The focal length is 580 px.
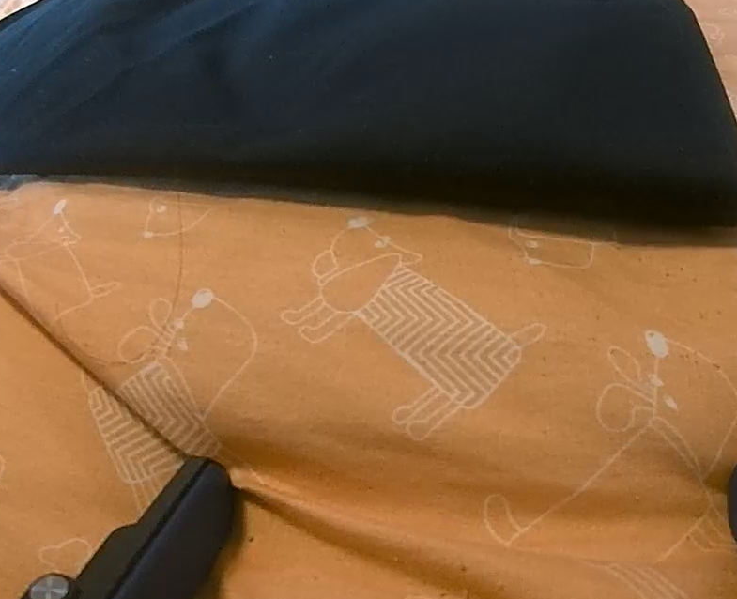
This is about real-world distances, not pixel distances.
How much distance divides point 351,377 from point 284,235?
0.195ft

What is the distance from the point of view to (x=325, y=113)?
0.629ft

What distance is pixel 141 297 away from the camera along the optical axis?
17.1 cm

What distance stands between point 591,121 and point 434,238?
0.206 ft

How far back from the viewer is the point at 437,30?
8.45 inches

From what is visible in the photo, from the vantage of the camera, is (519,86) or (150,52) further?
(150,52)

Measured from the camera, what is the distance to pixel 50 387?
0.524ft

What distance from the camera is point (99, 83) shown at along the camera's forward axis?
0.248m

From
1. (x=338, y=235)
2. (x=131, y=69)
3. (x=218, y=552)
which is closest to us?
(x=218, y=552)

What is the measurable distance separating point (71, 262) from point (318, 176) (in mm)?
94

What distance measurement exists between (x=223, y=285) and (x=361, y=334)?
0.156 feet

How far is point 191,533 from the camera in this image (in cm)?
11.1

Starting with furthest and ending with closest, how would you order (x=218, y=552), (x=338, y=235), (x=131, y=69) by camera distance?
(x=131, y=69), (x=338, y=235), (x=218, y=552)

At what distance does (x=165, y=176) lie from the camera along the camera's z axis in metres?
0.207

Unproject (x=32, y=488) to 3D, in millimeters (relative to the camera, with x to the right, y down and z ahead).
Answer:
(-96, 50, 137)

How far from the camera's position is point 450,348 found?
140 mm

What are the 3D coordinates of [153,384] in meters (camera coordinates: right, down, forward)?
(-0.059, 0.022, 0.150)

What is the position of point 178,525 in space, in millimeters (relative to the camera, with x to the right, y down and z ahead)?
(-40, 44, 107)

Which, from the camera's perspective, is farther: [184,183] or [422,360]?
[184,183]

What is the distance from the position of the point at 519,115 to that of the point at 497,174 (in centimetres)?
2.4

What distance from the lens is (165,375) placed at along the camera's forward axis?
5.89 inches

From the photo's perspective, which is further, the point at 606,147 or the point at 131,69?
the point at 131,69

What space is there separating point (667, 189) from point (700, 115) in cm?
3.8
